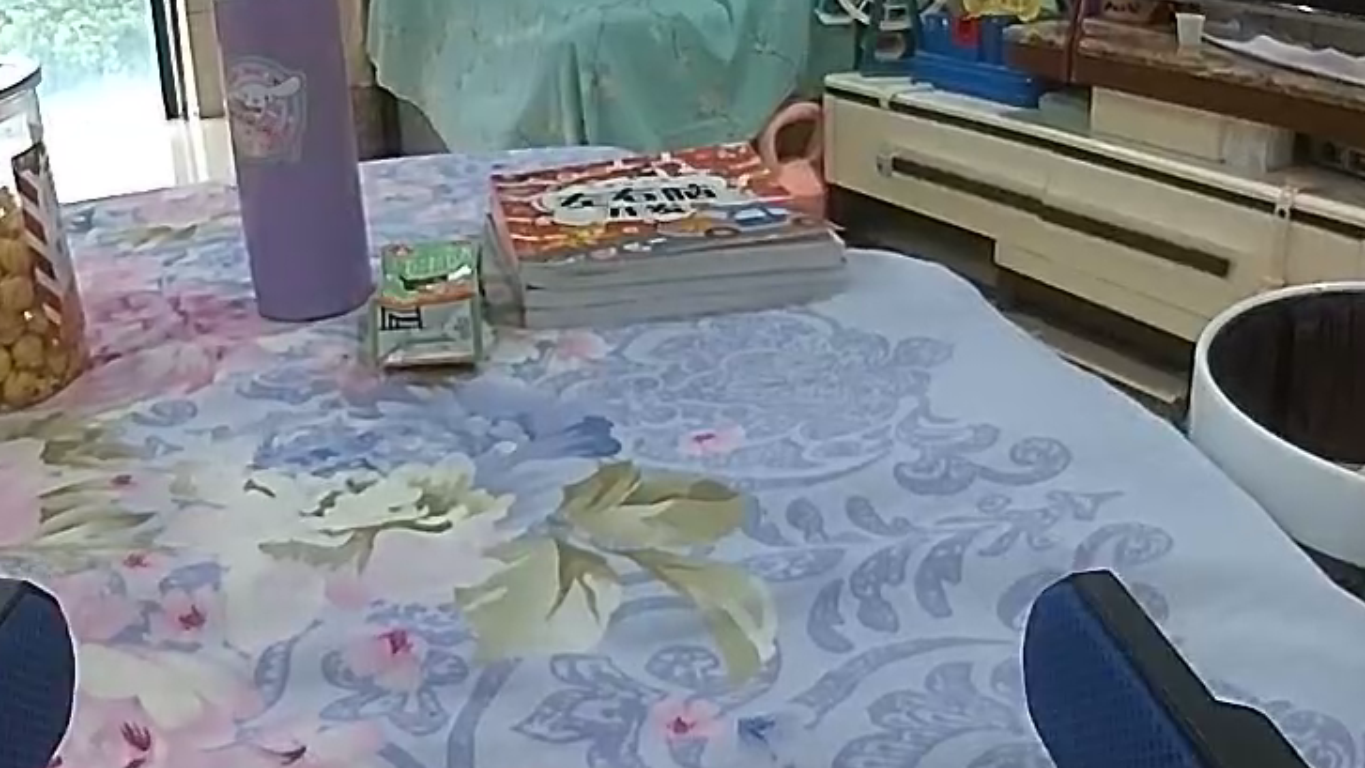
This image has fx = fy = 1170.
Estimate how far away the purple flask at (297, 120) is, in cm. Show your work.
Real span ≈ 6.0 cm
Edge pixels: (229, 129), (352, 114)
Span in pixels = √((352 − 229)² + (129 − 114)²) = 124 px
Depth = focal length × real span ÷ span in pixels = 1170 × 6.0 ÷ 124 = 56.6 cm
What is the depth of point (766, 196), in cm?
60.2
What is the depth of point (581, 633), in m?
0.307
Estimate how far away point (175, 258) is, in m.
0.667
